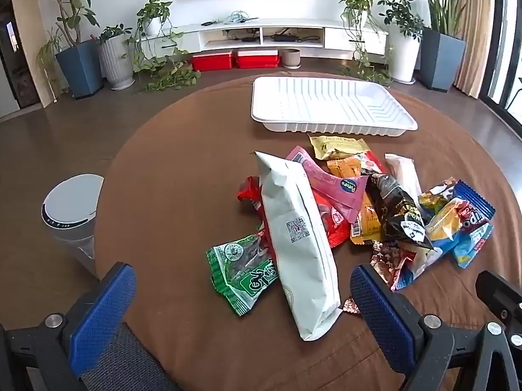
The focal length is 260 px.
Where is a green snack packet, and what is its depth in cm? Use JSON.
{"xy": [242, 268], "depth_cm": 23.0}
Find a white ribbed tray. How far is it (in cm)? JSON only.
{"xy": [308, 105], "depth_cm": 50.7}
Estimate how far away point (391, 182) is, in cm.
25.7
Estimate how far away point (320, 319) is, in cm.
17.7
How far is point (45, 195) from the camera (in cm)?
123.2
